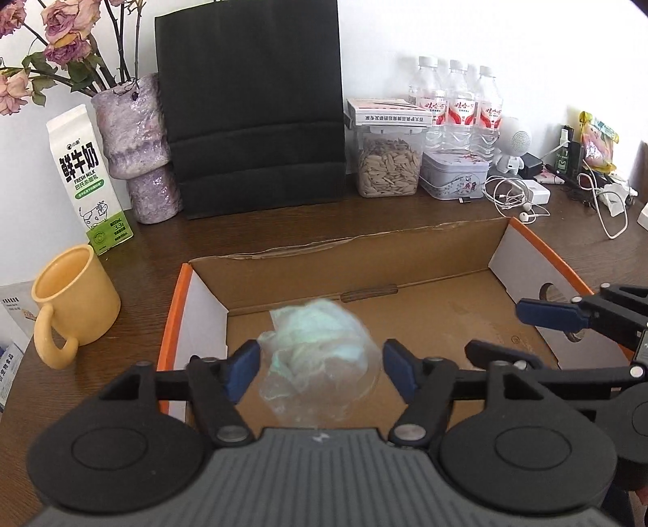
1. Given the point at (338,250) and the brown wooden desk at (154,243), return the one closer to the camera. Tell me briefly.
Pretty sure it's the point at (338,250).
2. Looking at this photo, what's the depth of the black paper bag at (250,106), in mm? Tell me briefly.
357 millimeters, roughly.
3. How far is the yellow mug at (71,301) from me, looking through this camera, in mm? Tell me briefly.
225 millimeters, roughly.
